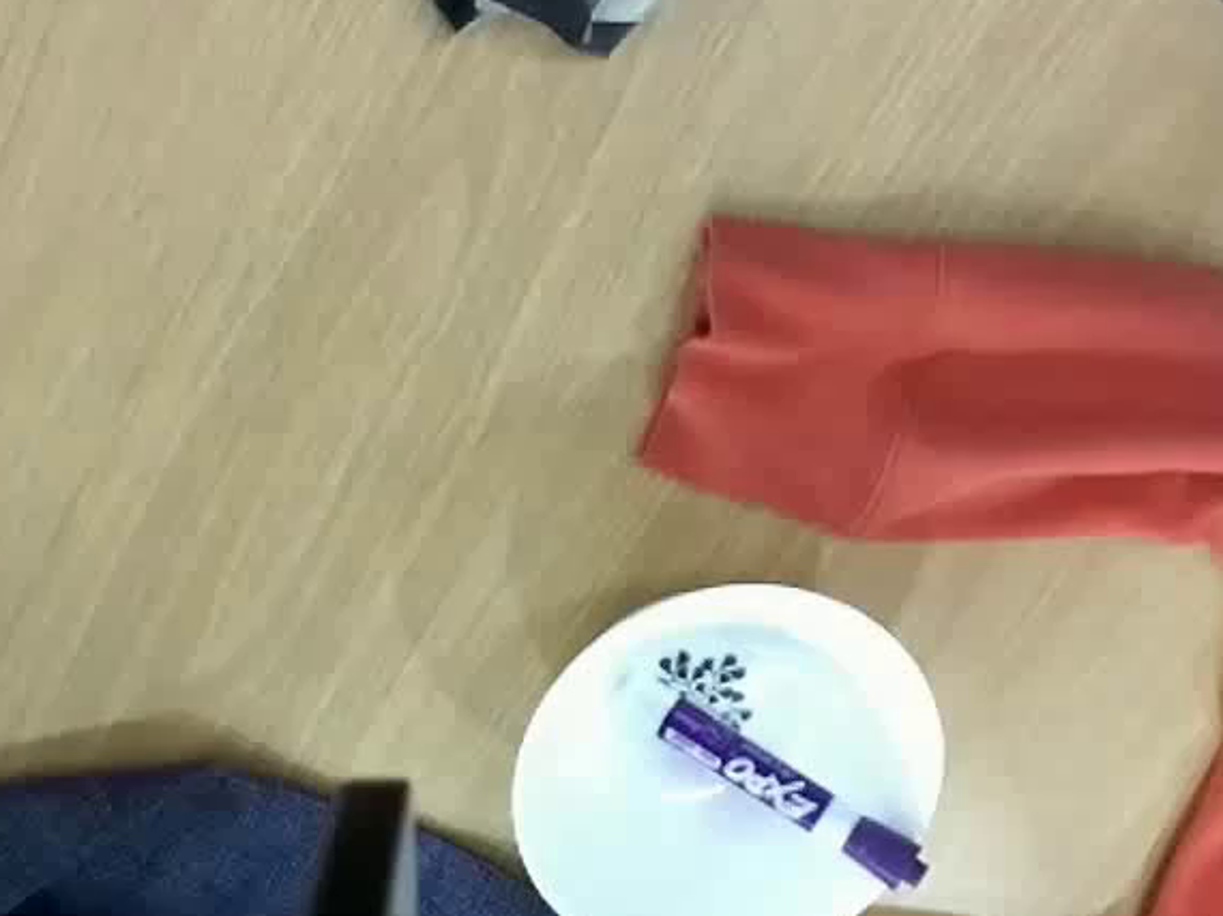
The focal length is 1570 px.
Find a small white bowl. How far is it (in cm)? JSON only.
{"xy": [621, 861], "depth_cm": 57.6}
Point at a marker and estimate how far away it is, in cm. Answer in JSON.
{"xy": [743, 764], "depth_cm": 55.7}
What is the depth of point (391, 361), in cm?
51.0
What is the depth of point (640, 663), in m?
0.569
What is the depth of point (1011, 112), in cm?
50.3
